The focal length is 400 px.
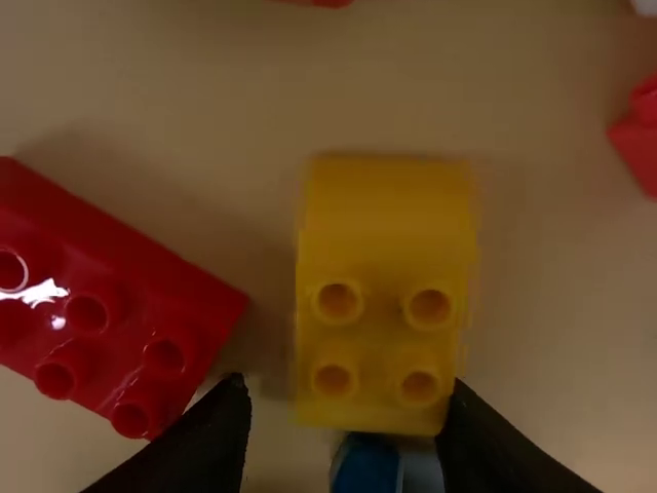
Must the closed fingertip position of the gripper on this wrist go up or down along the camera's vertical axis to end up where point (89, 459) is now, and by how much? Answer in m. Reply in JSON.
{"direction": "down", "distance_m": 0.025}

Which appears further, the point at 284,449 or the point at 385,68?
the point at 284,449

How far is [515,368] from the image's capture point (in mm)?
100

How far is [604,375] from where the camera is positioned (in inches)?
3.94

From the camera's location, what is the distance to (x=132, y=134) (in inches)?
3.46

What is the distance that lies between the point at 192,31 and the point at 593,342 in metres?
0.116

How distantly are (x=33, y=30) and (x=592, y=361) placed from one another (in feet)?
0.485

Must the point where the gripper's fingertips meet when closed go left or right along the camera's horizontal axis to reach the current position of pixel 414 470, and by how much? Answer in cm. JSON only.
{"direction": "right", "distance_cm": 2.0}

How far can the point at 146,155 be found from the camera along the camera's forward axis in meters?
0.089

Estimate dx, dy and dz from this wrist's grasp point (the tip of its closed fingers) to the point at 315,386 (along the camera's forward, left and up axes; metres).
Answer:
(-0.018, 0.005, 0.008)

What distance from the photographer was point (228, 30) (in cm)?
8.2

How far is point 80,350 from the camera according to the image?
8.0 centimetres

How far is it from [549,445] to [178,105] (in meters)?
0.125

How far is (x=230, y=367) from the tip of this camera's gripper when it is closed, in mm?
29

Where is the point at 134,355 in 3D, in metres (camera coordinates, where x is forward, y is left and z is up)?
(0.081, 0.041, -0.021)

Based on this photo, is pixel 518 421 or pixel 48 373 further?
pixel 518 421

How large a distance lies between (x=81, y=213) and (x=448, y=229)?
78mm

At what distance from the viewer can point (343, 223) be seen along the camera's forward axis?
73mm

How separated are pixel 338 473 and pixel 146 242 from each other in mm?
70

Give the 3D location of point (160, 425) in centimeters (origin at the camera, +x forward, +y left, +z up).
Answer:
(8.0, 3.5, -3.5)

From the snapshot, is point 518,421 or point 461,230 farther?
point 518,421

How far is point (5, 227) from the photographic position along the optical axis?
7.6 cm

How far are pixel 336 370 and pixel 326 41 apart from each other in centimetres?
6.7

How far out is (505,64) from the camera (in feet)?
0.270

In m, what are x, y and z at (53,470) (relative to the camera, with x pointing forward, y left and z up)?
(0.113, 0.081, -0.063)
